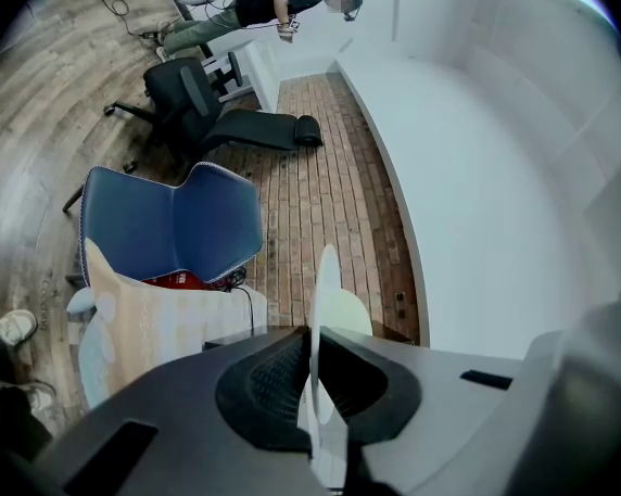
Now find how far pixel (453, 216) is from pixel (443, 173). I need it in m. 0.244
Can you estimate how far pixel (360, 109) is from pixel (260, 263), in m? 1.246
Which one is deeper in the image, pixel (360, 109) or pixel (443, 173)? pixel (360, 109)
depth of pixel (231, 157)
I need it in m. 1.057
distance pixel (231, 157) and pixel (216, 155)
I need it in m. 0.184
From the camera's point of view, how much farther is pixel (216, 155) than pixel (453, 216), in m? 0.525
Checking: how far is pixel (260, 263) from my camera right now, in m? 0.807
